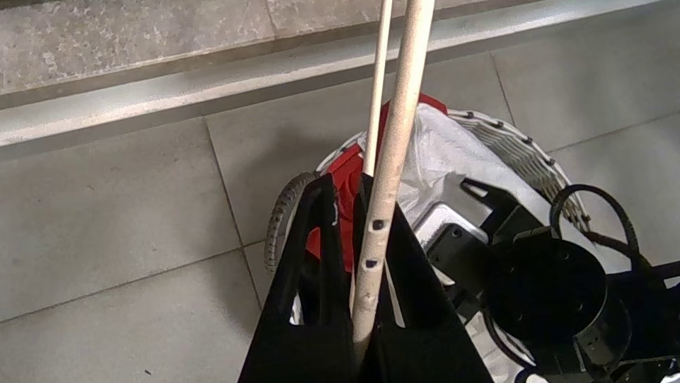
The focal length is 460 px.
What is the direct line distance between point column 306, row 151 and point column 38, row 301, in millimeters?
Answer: 519 mm
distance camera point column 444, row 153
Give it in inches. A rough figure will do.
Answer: 17 in
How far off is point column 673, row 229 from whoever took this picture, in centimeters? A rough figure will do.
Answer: 109 cm
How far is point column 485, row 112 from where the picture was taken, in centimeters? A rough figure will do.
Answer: 98 cm
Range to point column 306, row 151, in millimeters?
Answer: 866 mm
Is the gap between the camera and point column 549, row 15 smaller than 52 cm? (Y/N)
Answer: N
